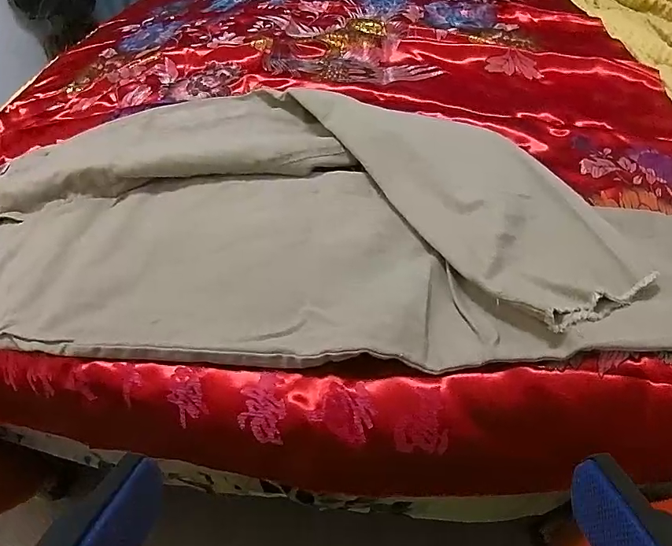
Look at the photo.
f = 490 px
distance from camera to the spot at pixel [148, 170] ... 48.3 cm.
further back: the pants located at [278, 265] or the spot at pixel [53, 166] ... The spot at pixel [53, 166].
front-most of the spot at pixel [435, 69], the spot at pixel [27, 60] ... The spot at pixel [435, 69].
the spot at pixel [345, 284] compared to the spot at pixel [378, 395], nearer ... The spot at pixel [378, 395].
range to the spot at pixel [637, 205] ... 40.8 cm.
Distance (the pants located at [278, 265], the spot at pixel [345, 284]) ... 5.9 cm.
